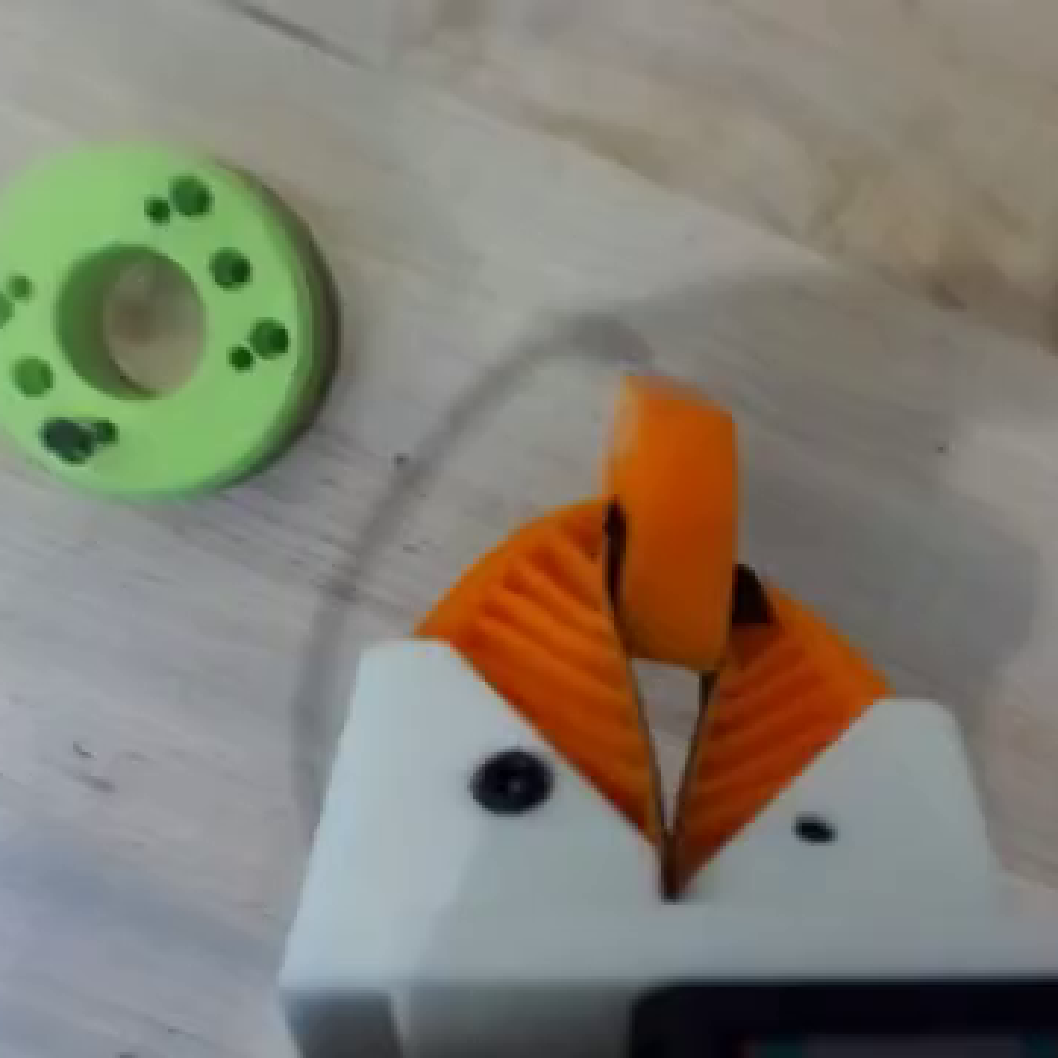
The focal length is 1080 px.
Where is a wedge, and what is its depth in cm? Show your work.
Pixel: (668, 506)
Opposite edges: (621, 523), (739, 523)
Apparent size = 739 - 621 = 118 px
Physical size ≈ 2.1 cm
Depth = focal length * physical size / apparent size = 1080 * 2.1 / 118 = 19.2 cm
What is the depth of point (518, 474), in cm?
29.1
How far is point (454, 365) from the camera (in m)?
0.287
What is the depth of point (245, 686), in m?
0.299
